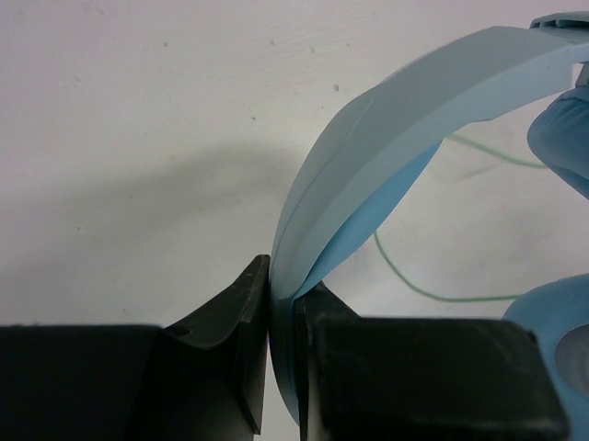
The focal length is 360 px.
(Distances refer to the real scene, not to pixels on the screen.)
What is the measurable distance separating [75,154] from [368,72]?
316mm

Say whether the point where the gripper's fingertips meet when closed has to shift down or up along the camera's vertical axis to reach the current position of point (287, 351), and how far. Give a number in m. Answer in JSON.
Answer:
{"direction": "down", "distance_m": 0.023}

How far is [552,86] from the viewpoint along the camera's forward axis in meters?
0.078

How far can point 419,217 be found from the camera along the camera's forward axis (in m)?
0.433

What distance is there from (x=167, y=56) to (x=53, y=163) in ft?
0.488

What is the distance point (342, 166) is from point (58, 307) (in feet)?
1.207

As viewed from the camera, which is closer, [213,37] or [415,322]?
[415,322]

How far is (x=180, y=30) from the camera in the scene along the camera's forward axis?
13.85 inches

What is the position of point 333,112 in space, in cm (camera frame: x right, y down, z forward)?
(4.0, -12.5, 39.6)

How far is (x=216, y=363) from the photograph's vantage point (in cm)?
5.4

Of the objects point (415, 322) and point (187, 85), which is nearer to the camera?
point (415, 322)

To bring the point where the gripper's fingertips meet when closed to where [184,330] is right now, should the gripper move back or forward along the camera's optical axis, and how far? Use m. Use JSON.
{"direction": "back", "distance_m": 0.075}

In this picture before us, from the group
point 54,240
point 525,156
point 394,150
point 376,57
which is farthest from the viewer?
point 525,156

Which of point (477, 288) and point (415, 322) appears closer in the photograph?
point (415, 322)

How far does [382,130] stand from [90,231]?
345 millimetres

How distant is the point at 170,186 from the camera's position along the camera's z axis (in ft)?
1.190

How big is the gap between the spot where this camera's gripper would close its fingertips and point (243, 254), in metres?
0.244

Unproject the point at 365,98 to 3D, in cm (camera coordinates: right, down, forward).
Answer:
(1.9, -3.5, 9.8)

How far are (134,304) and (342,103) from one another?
0.307m

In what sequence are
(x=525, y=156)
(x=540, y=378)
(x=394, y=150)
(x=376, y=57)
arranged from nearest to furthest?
(x=540, y=378) → (x=394, y=150) → (x=376, y=57) → (x=525, y=156)

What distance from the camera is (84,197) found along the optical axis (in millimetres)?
345

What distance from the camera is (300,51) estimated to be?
15.00 inches

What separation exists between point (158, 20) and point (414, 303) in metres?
0.418

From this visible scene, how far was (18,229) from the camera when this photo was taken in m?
0.334

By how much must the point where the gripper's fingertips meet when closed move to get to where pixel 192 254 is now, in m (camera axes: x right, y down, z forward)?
(-0.103, 0.013, 0.225)

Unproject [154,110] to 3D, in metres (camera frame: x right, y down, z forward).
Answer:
(-0.141, -0.113, 0.352)

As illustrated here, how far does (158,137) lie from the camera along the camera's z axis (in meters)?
0.356
